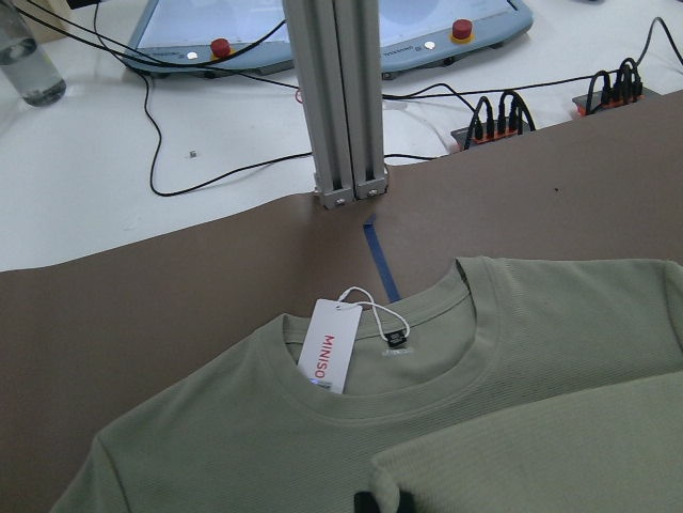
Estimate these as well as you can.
<question>Tell me how long the tag at <331, 336> is, end to end.</question>
<answer>Roughly 7.3 cm.</answer>
<question>Before the grasp: does the tag at <331, 336> fit within a 2.1 cm grip aperture? Answer yes or no.</question>
<answer>No.</answer>
<question>What depth does the camera see the tag at <331, 336> at?</question>
<answer>Roughly 41.3 cm.</answer>
